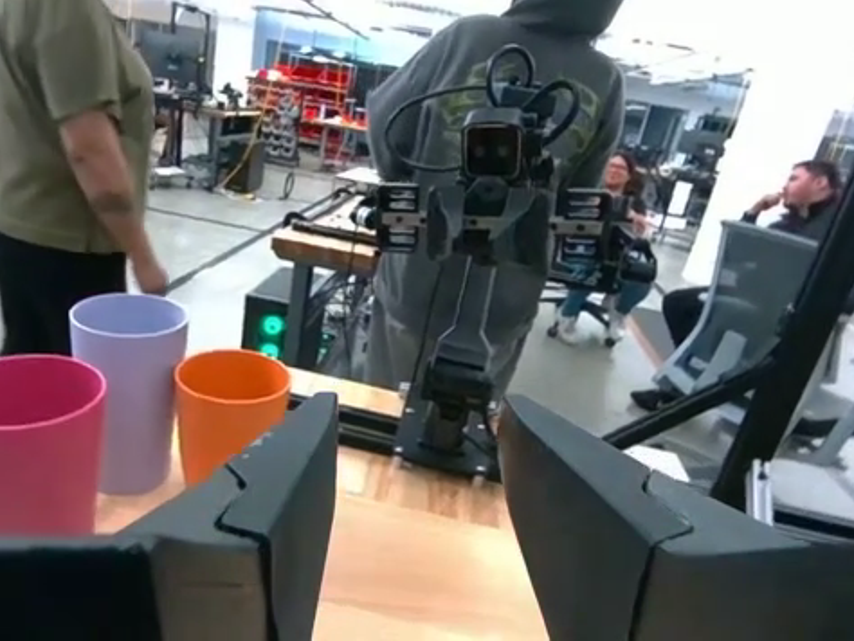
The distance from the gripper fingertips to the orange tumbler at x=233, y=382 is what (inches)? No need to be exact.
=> 13 inches
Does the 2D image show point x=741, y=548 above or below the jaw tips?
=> below
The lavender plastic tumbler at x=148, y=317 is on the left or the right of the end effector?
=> left
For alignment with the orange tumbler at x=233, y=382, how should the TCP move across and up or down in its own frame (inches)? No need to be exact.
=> left by 5 inches, down by 5 inches
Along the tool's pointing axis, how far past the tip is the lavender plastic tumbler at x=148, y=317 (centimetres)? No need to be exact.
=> 30 centimetres
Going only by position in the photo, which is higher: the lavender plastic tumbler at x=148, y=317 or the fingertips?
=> the lavender plastic tumbler at x=148, y=317
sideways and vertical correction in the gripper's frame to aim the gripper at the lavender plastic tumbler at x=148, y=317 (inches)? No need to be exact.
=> left by 7 inches, down by 3 inches
